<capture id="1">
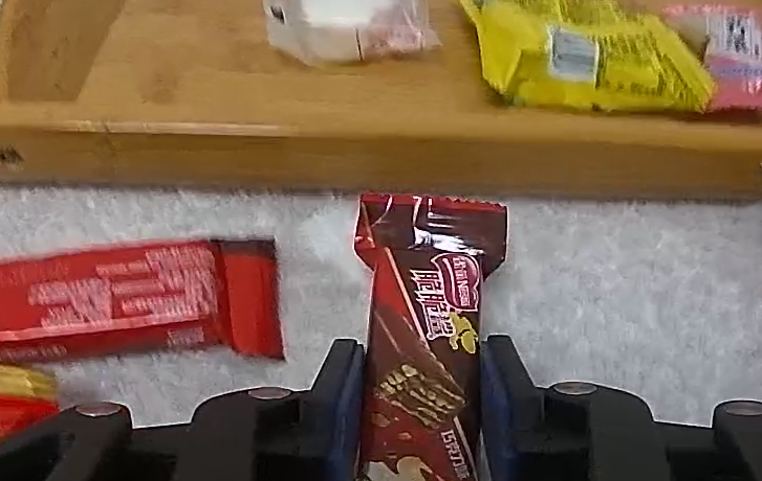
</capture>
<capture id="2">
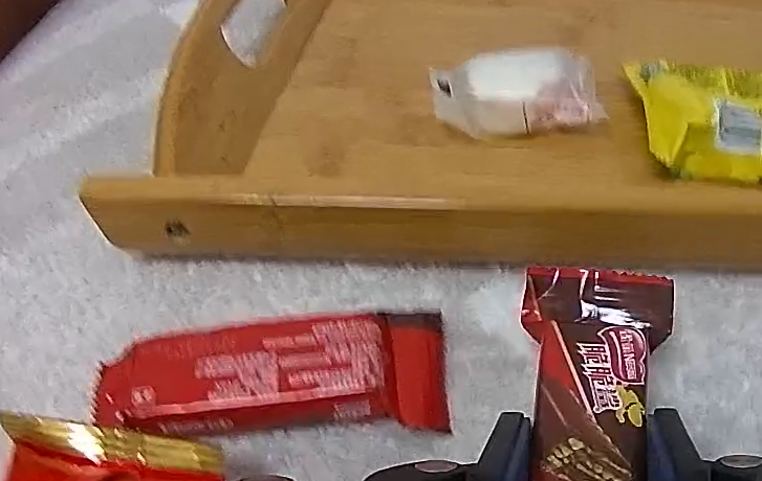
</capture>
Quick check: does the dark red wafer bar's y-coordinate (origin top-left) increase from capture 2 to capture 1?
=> No
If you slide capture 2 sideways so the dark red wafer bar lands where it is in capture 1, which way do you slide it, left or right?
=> Left
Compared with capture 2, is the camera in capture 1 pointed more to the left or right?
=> Right
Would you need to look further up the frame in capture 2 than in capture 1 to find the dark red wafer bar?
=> No
